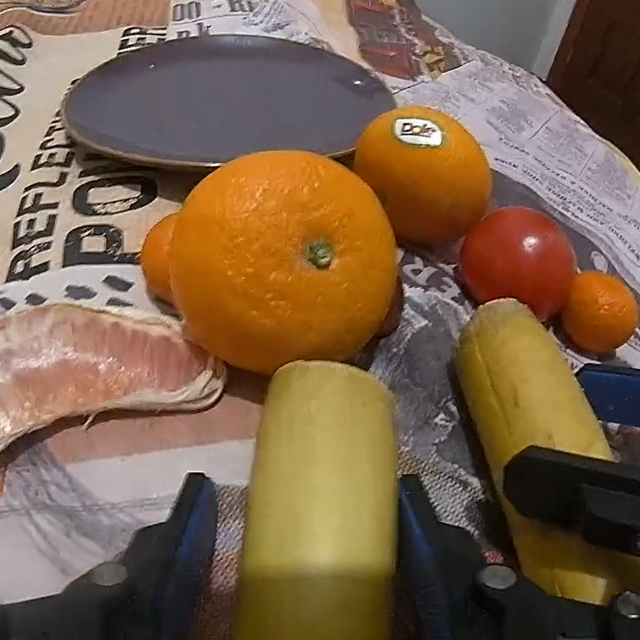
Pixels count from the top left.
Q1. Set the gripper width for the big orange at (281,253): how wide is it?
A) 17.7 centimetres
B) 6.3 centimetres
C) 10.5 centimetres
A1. B) 6.3 centimetres

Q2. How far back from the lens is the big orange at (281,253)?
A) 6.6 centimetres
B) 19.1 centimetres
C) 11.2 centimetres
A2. C) 11.2 centimetres

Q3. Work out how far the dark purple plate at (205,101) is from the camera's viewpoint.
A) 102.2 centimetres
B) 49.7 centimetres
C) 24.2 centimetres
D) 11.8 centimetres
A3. C) 24.2 centimetres

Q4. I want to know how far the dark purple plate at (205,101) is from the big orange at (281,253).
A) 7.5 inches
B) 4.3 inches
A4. A) 7.5 inches

